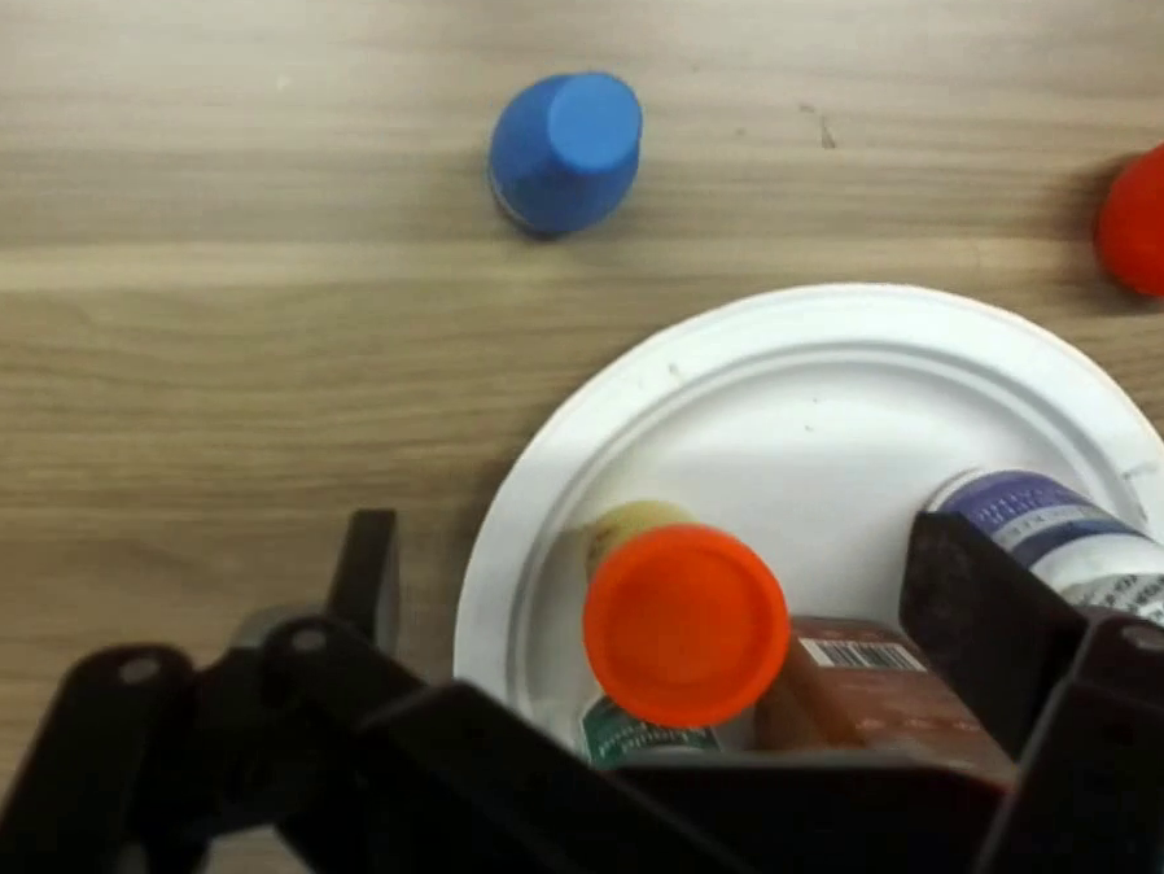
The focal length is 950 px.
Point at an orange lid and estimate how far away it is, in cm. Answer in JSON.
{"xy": [687, 610], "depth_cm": 23.6}
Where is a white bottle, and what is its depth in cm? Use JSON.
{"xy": [1097, 560], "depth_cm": 21.6}
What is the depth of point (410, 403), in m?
0.28
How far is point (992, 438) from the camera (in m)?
0.28
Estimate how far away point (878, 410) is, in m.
0.28
